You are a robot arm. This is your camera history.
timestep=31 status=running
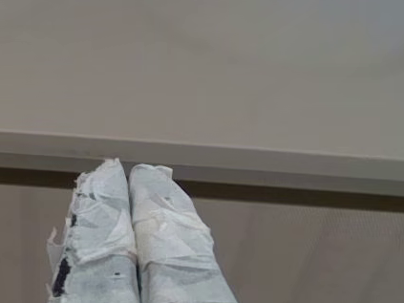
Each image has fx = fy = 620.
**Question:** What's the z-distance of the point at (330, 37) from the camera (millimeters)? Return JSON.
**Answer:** {"result_mm": 467}

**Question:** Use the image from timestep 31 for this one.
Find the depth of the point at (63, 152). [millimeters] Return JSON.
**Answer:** {"result_mm": 337}

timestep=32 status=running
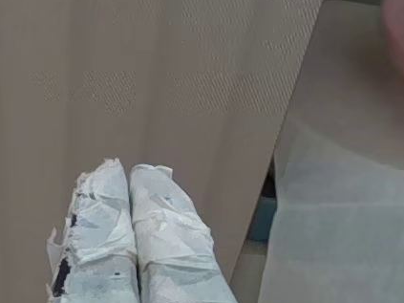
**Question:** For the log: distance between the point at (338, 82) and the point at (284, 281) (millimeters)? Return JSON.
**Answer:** {"result_mm": 174}

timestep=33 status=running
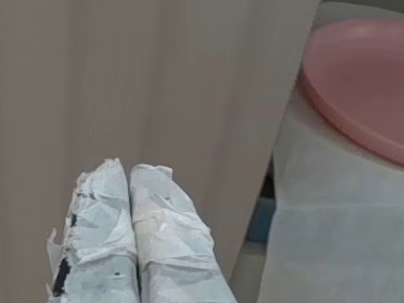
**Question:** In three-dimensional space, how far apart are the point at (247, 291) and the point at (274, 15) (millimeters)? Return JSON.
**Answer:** {"result_mm": 230}

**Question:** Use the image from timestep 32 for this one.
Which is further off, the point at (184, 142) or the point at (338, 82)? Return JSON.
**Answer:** {"result": "point at (338, 82)"}

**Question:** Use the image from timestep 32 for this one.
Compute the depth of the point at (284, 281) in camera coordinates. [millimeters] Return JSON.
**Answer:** {"result_mm": 475}

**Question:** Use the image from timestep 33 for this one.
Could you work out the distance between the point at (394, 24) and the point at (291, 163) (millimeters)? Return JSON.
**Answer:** {"result_mm": 226}

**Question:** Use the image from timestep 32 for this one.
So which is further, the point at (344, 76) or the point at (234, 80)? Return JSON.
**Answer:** {"result": "point at (344, 76)"}

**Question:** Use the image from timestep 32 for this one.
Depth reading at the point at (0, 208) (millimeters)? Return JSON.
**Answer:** {"result_mm": 387}

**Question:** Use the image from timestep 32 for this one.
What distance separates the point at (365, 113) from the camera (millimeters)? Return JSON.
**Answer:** {"result_mm": 517}

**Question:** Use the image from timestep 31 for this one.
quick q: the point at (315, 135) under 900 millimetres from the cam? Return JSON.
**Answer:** {"result": true}

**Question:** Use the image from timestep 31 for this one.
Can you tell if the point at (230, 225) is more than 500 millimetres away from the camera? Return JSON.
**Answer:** {"result": false}

